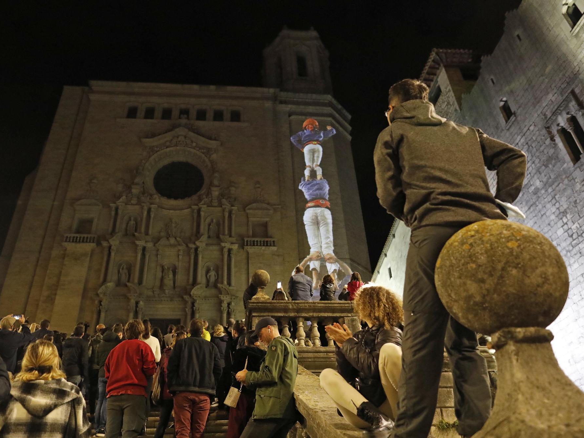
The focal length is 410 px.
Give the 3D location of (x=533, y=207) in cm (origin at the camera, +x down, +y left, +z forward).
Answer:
(-34, -684, 1197)

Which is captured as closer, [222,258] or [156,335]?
[156,335]

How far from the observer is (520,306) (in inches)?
63.4

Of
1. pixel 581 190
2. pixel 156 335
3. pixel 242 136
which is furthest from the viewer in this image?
pixel 242 136

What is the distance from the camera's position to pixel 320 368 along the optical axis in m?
6.10

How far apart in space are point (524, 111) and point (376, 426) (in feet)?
40.8

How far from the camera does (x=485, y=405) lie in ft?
6.96

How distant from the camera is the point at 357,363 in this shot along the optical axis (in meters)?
2.81

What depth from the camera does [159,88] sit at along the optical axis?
28084 mm

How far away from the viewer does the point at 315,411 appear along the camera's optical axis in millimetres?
3243

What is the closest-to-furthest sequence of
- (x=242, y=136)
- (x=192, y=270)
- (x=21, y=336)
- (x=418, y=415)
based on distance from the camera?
(x=418, y=415) < (x=21, y=336) < (x=192, y=270) < (x=242, y=136)

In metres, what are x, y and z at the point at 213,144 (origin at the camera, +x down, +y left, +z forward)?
(-4.74, 5.00, 26.17)

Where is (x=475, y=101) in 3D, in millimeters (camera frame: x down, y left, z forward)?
(-4096, -6370, 14588)

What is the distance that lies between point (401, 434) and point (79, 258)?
22665 millimetres

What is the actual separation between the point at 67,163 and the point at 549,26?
2468 cm

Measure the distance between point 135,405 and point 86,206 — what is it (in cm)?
2073

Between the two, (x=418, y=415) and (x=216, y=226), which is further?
(x=216, y=226)

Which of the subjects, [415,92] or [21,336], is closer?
[415,92]

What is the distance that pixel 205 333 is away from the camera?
8198mm

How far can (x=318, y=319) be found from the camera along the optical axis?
6898mm

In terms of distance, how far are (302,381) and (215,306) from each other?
58.0 feet

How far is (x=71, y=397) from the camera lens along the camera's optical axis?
3.08 meters

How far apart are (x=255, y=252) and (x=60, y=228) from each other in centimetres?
1068
